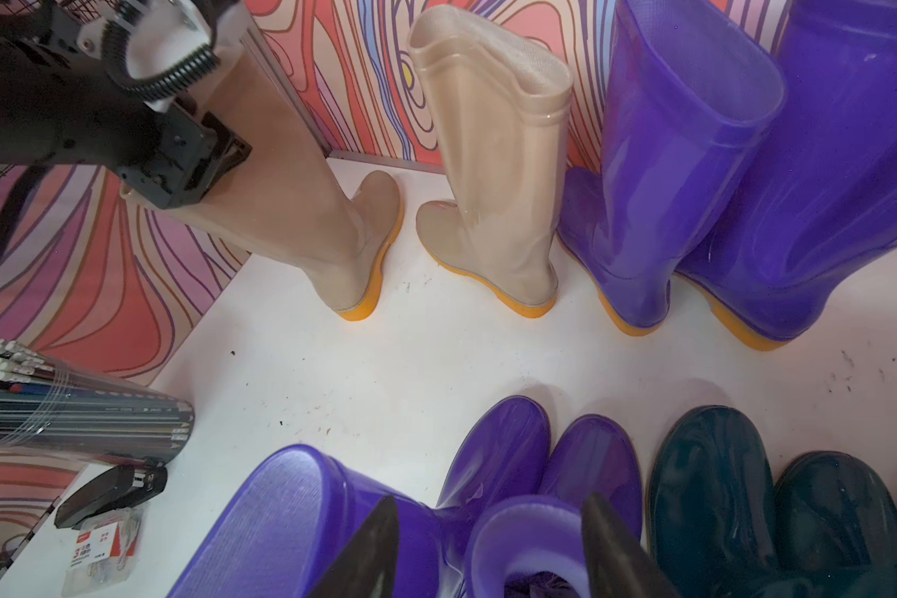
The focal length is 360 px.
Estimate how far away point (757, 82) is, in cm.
18.2
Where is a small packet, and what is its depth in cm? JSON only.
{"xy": [101, 567], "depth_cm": 37.9}
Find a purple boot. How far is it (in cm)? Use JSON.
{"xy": [696, 89], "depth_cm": 18.8}
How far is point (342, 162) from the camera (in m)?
0.683
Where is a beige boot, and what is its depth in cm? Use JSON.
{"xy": [494, 80], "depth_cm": 25.2}
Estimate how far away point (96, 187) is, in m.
0.466
